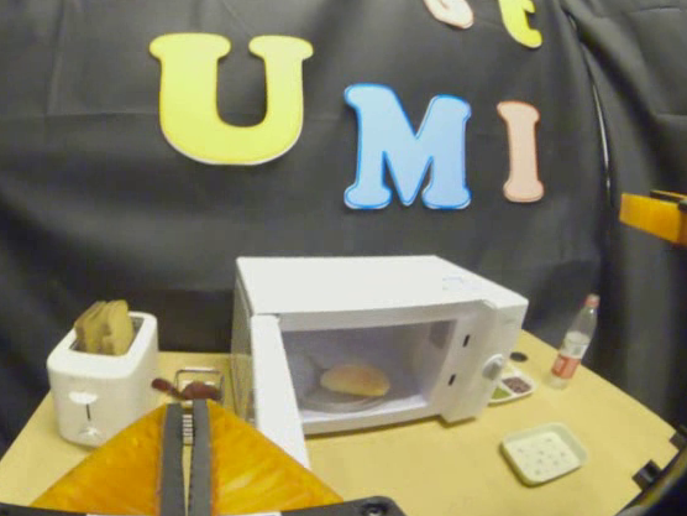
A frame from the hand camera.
**Question:** Estimate the distance from the camera to point (56, 353). Answer in a sentence.
**Answer:** Point (56, 353) lies at roughly 41.1 centimetres from the camera.

**Question:** Tell me which of point (342, 260) and point (309, 449) sits nearer to the lens. Answer in a sentence.
**Answer:** In this photo, of point (342, 260) and point (309, 449), the one closer to the camera is point (309, 449).

**Question:** Please report the distance between the lens and point (439, 136). Answer in a sentence.
**Answer:** Measured from the camera, point (439, 136) is 93.9 centimetres away.

**Question:** point (197, 220) further than 60 centimetres from cam
**Answer:** Yes.

**Question:** Could you figure out which of point (381, 196) and point (106, 280) is farther away? Answer in a sentence.
**Answer:** Of point (381, 196) and point (106, 280), the camera is farther from point (381, 196).

